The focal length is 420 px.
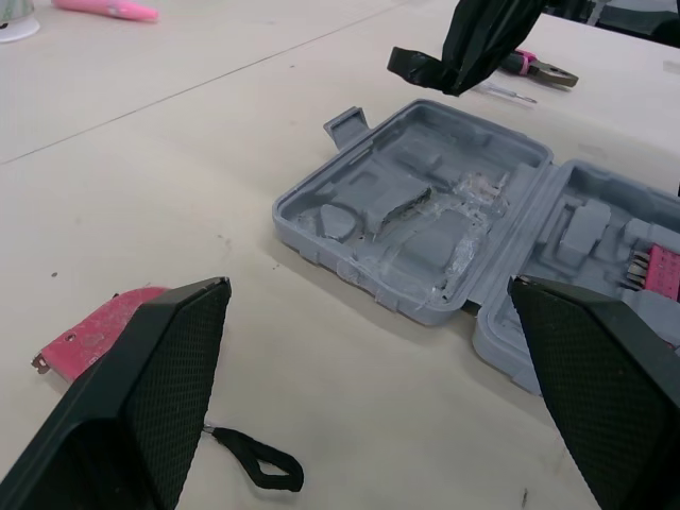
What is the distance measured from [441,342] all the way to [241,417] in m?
0.10

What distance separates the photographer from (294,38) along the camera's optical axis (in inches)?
18.96

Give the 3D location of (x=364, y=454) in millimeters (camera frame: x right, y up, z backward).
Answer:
(11, -81, -170)

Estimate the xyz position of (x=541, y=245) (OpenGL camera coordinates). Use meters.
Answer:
(0.121, 0.006, -0.247)

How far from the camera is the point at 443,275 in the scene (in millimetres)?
232

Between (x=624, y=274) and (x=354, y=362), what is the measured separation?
173 mm

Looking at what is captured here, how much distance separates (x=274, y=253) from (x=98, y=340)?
0.10 metres

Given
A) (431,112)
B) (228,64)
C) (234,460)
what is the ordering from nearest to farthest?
(234,460) < (431,112) < (228,64)

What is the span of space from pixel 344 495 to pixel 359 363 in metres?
0.06

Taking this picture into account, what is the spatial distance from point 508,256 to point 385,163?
0.363 feet

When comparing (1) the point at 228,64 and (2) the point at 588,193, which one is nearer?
(2) the point at 588,193

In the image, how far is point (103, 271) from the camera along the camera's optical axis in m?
0.22

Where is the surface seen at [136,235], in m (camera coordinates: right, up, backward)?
(-0.117, 0.012, -0.242)

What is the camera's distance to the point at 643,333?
67mm

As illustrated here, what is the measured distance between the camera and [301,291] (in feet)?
0.73

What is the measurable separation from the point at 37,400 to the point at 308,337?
117 mm

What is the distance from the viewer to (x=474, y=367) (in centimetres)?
20.1

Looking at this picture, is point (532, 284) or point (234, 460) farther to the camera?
point (234, 460)

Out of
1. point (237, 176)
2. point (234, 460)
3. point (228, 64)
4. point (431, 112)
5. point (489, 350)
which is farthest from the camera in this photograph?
point (228, 64)

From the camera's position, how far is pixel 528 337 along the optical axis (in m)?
0.09

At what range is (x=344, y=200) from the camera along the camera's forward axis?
0.863 feet

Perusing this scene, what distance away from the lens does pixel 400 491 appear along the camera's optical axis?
0.16 metres
